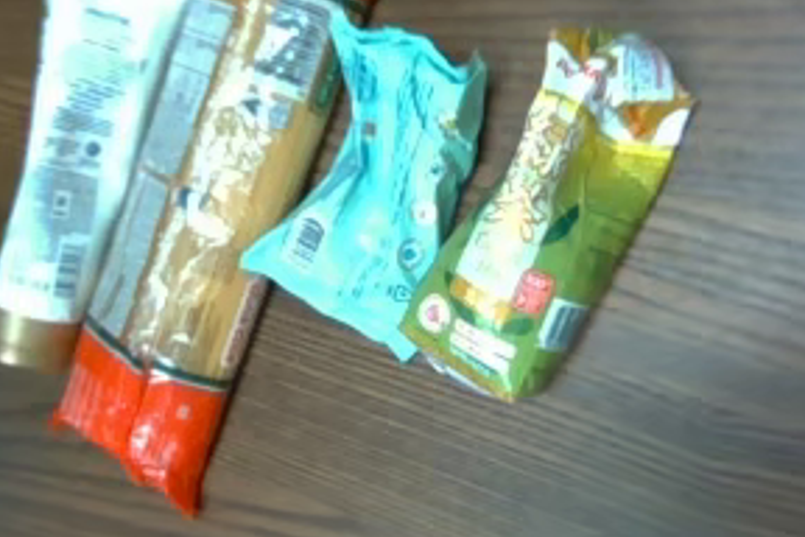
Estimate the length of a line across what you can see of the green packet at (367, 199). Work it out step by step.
Physical size ~ 12.1 cm
Edge pixels: (326, 313), (426, 40)
Apparent size = sqrt((426 - 326)**2 + (313 - 40)**2) = 291 px
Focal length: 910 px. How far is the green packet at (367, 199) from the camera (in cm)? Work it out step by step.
Depth = focal length * physical size / apparent size = 910 * 12.1 / 291 = 37.8 cm
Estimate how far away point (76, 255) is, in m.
0.44
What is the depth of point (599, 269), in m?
0.34
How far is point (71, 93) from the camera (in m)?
0.42
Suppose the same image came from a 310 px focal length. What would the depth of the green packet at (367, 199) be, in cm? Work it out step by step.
Depth = focal length * physical size / apparent size = 310 * 12.1 / 291 = 12.9 cm
